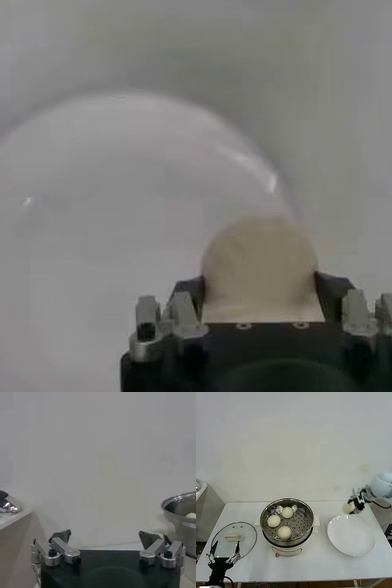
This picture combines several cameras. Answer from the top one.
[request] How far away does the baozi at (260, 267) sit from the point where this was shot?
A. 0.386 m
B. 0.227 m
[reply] B
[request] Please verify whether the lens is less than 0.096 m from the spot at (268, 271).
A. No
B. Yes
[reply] A
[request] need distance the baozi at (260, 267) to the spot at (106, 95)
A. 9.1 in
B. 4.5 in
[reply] A
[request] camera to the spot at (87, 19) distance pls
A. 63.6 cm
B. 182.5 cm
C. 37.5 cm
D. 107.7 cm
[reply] C
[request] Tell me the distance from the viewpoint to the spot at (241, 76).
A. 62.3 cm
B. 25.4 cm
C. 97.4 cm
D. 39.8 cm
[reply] D
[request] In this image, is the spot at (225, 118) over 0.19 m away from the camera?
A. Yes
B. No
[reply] A
